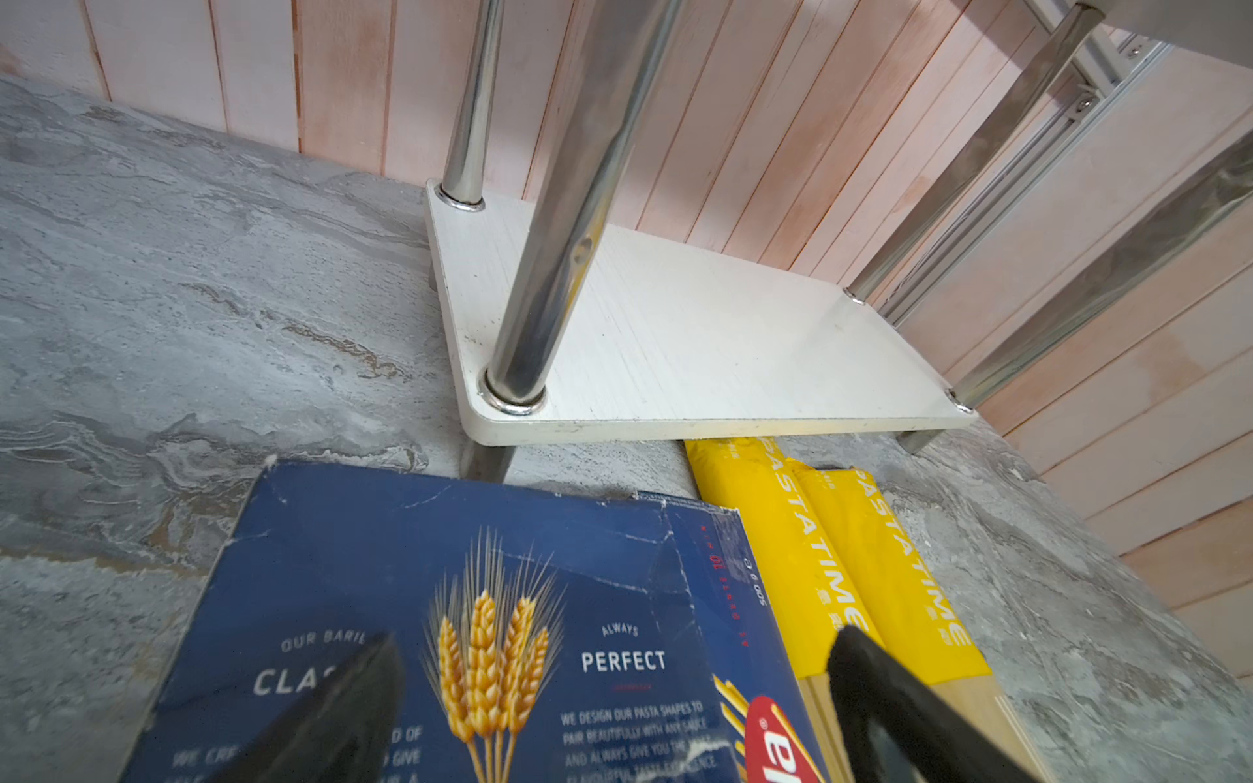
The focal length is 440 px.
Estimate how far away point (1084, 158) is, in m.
0.580
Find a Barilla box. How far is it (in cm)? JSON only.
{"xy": [581, 626], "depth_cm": 13.2}
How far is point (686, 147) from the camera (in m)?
0.473
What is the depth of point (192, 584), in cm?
15.6
